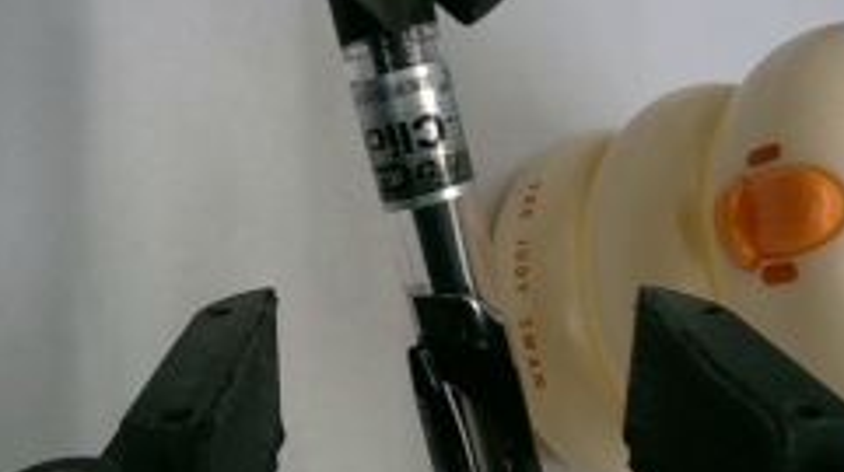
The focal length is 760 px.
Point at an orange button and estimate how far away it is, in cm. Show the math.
Position in the image: (782, 211)
Edge pixels: (767, 170), (796, 253)
Size in pixels = sqrt((796 - 767)^2 + (253 - 170)^2) = 88 px
Real size: about 1.6 cm
Depth = focal length * real size / size in pixels = 760 * 1.6 / 88 = 13.8 cm
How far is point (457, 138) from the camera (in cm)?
8.7
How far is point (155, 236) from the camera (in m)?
0.153
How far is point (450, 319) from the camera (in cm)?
8.9
